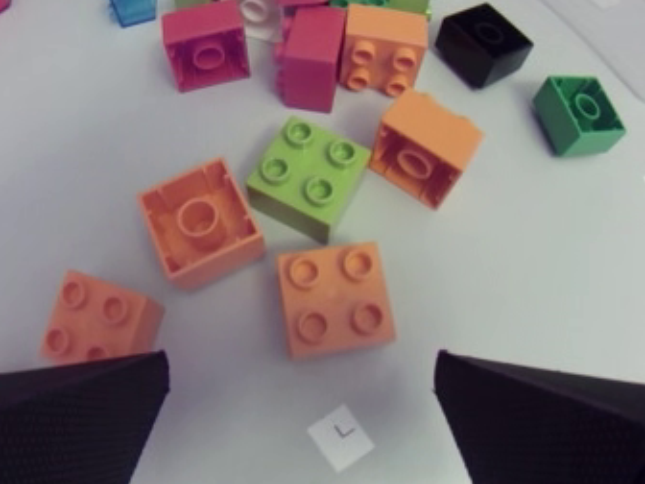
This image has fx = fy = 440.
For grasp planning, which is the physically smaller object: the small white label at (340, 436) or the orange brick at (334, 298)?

the small white label

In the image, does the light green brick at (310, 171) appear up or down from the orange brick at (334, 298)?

up

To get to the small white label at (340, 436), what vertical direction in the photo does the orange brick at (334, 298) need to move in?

down

